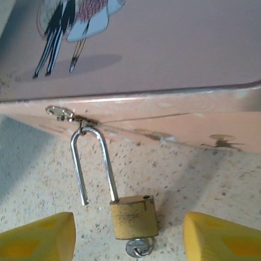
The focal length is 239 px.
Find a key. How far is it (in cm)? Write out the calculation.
Location: (139, 248)
Edge pixels: (125, 248), (153, 248)
Apparent size = 153 - 125 = 28 px
Real size ≈ 2.0 cm
Depth = focal length * real size / apparent size = 239 * 2.0 / 28 = 17.1 cm
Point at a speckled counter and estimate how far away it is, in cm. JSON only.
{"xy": [246, 182], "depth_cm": 14.2}
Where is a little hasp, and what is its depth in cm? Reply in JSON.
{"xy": [65, 115], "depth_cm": 14.6}
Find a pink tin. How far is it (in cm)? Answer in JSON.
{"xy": [203, 42], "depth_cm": 8.8}
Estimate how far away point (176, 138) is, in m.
0.15
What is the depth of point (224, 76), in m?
0.08
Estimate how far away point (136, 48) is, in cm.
10.8
